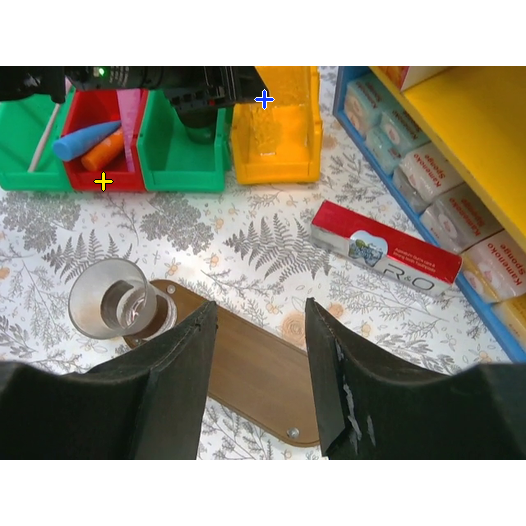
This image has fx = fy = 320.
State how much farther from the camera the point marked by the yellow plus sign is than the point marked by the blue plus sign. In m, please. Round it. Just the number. 0.11
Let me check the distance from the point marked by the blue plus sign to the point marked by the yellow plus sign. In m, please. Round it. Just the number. 0.27
